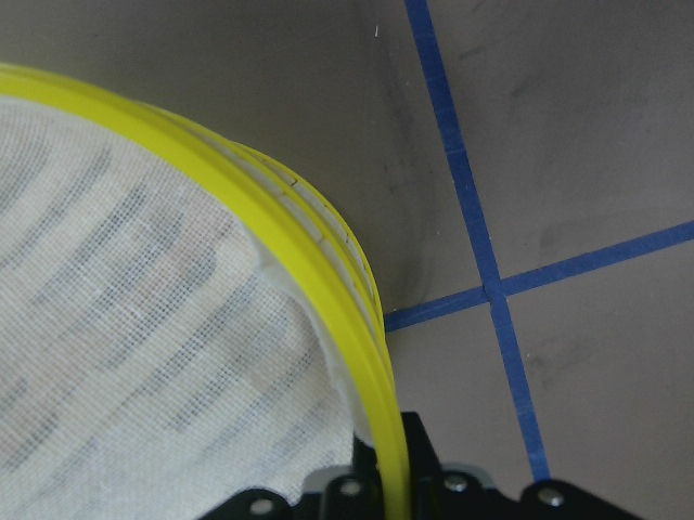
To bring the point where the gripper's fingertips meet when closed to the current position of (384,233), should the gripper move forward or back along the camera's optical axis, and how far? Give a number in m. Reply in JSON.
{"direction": "forward", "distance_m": 0.102}

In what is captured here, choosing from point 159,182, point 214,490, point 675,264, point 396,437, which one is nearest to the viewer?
point 396,437

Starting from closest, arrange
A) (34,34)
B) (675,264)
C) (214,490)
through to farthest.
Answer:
(214,490)
(34,34)
(675,264)

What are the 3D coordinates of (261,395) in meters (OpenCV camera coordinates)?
(-0.031, 0.047, 0.168)

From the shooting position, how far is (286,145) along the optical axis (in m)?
0.25

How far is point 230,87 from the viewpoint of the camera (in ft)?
0.81

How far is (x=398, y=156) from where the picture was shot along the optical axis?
254 mm

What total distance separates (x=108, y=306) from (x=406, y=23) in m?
0.18

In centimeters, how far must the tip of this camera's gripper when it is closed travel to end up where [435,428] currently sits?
13.6

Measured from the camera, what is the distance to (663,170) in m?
0.26

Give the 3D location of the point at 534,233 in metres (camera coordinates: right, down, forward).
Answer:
(0.095, -0.012, 0.263)

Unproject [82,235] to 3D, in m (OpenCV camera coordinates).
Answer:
(-0.085, -0.007, 0.158)

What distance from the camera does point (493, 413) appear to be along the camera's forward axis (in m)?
0.28

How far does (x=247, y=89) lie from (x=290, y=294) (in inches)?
5.25

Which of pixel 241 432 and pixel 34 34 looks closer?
pixel 241 432

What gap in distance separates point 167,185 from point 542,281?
19.9 cm

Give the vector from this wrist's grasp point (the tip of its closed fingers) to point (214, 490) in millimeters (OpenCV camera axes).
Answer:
(-59, 21, 13)

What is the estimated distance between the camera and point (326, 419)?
165mm

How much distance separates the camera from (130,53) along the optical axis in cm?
24.2

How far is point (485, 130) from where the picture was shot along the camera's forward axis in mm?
252

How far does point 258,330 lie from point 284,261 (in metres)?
0.05

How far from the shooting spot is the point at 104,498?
17.5 cm

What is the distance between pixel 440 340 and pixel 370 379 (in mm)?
156

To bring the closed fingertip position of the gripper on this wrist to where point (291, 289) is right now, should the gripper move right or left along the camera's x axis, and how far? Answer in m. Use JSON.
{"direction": "left", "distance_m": 0.030}

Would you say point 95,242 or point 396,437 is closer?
point 396,437

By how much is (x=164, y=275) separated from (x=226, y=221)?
0.03 m

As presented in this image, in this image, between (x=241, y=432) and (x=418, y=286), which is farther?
(x=418, y=286)
